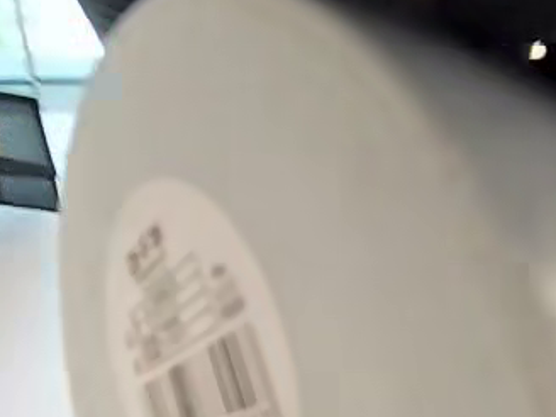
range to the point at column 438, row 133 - 4.6 centimeters.
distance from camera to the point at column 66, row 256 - 9.4 centimeters.
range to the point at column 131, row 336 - 8.1 centimeters.
